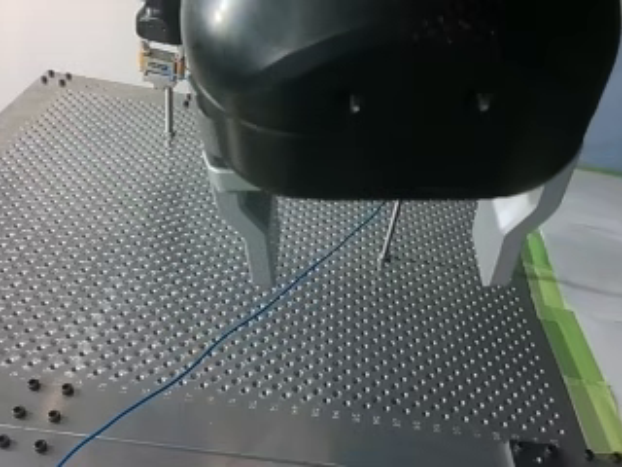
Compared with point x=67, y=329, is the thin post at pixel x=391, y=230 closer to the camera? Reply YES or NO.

NO

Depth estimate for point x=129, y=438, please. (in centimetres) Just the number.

51.1

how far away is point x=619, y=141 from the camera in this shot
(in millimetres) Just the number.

1206

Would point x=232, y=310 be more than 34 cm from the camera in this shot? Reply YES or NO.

YES

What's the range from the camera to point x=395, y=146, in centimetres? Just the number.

9.2

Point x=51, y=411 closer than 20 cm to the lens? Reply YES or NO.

NO

